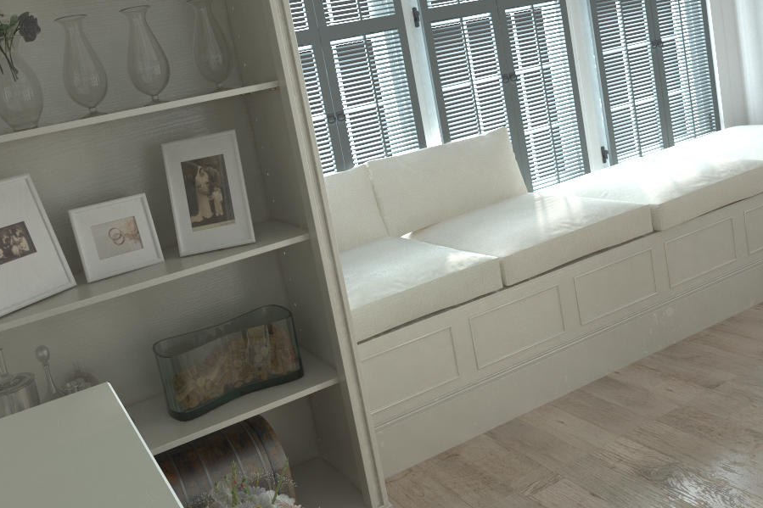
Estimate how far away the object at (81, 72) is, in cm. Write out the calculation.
Edge pixels: (68, 15), (94, 116)
Actual span ≈ 26.1 cm
Span in the image = √((94 - 68)² + (116 - 15)²) = 104 px
Focal length ≈ 750 px
Depth = focal length × actual span / span in the image = 750 × 26.1 / 104 = 188.2 cm
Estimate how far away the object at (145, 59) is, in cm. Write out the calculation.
Edge pixels: (136, 6), (155, 103)
Actual span ≈ 25.9 cm
Span in the image = √((155 - 136)² + (103 - 6)²) = 99 px
Depth = focal length × actual span / span in the image = 750 × 25.9 / 99 = 196.2 cm
